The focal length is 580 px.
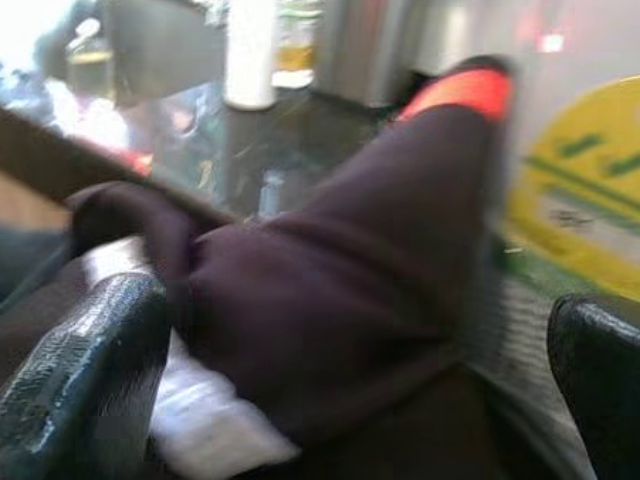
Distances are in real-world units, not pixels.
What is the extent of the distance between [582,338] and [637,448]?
0.019 meters

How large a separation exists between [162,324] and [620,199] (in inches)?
5.27

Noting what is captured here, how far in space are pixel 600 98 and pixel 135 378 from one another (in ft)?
0.471

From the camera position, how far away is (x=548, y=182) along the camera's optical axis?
0.585 feet

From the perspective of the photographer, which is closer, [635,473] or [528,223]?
[635,473]

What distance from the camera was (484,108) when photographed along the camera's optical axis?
0.604ft

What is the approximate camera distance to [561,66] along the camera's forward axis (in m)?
0.166

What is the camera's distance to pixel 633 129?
0.517 ft

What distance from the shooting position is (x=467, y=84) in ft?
0.617

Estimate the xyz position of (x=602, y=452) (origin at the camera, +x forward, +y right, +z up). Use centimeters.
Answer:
(8.5, 4.2, -3.1)

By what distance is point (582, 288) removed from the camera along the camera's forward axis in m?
0.182

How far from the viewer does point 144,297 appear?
0.292ft

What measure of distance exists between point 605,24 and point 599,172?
0.040m

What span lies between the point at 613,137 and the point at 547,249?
4.0cm

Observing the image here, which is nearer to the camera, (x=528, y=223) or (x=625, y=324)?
(x=625, y=324)

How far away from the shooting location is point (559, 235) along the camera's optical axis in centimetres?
18.1

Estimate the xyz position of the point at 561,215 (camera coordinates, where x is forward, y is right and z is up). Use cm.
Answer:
(17.9, 7.4, 0.8)

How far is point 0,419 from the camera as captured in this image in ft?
0.197

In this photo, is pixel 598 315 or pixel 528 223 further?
pixel 528 223

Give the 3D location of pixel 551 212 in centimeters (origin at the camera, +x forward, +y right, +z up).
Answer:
(18.0, 7.1, 0.9)
